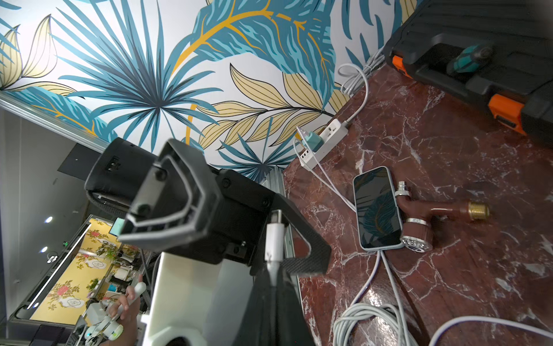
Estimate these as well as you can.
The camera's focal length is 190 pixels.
camera depth of the brown tap fitting at <443, 210> (centimeters): 27
farther one between the surface at <139, 209> and the surface at <467, 201>: surface at <467, 201>
range to the surface at <265, 69> (centimeters): 58
depth of the surface at <460, 102> (centimeters): 33
shallower of the surface at <387, 33> and the surface at <153, 190>: surface at <153, 190>
the surface at <99, 73> depth (centimeters): 56
real distance the surface at <99, 73> to the brown tap fitting at <443, 210> (centimeters): 85
